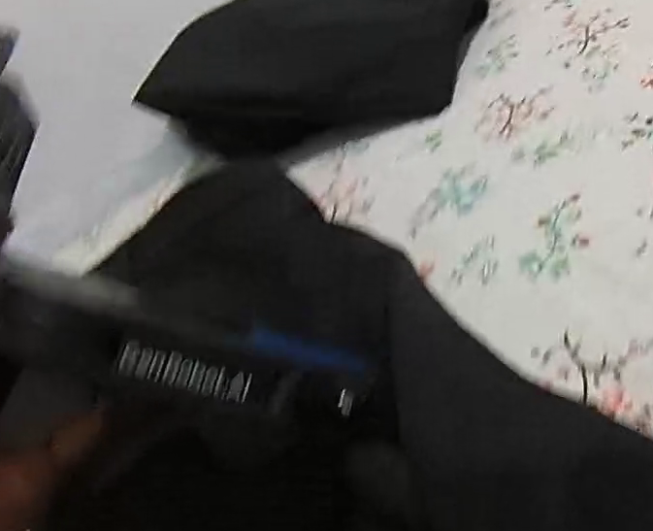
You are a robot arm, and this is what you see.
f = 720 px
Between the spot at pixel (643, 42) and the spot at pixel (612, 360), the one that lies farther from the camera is the spot at pixel (643, 42).
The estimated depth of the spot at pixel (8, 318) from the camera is 16.5 cm.
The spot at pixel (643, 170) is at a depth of 25.6 cm.
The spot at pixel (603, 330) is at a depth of 20.7 cm.
